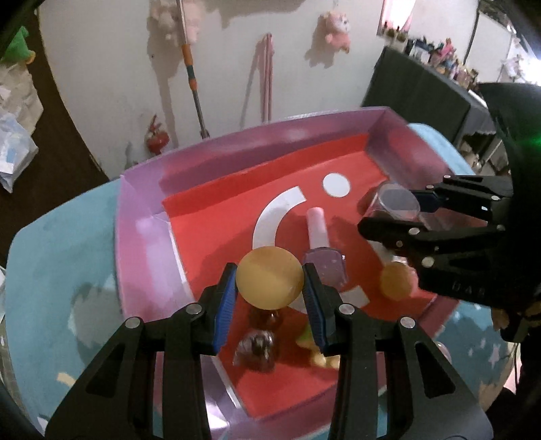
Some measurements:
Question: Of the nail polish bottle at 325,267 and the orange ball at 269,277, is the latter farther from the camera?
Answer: no

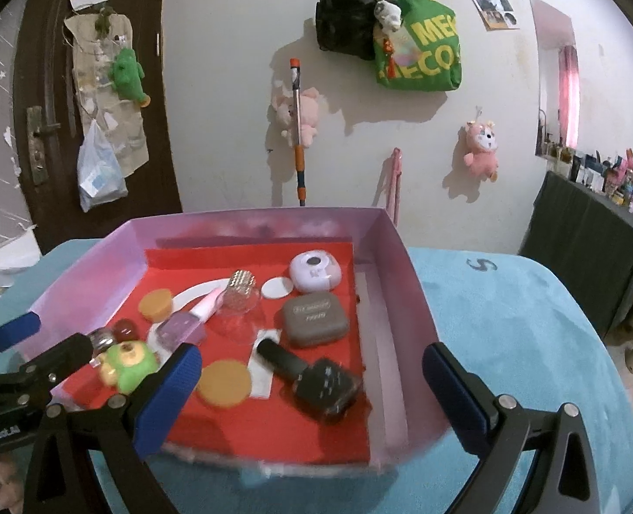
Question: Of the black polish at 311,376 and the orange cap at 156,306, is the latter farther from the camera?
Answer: yes

